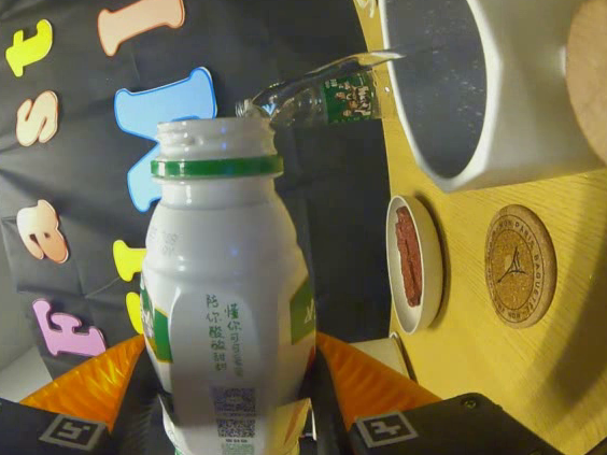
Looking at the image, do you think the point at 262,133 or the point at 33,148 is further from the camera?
the point at 33,148

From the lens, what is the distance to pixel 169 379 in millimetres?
98

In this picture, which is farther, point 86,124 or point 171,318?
point 86,124

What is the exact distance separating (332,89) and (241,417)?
0.409m

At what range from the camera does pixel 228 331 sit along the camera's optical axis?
92 mm

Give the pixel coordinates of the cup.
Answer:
(506, 64)

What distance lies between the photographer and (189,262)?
88 mm

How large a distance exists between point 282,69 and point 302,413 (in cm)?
66.1

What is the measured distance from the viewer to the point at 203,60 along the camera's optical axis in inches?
24.57

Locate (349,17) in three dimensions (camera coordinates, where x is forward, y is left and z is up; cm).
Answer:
(57.8, -11.2, 46.5)

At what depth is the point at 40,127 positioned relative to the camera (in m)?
0.686

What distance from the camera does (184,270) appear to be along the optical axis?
0.290ft

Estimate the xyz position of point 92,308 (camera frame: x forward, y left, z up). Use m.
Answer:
(0.820, 0.563, -0.271)

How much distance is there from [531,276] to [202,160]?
210 mm

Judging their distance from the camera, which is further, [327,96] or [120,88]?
[120,88]

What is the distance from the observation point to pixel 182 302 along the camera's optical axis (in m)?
0.089

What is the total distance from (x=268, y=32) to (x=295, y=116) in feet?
1.092

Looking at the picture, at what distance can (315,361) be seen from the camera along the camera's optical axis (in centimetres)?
12.1
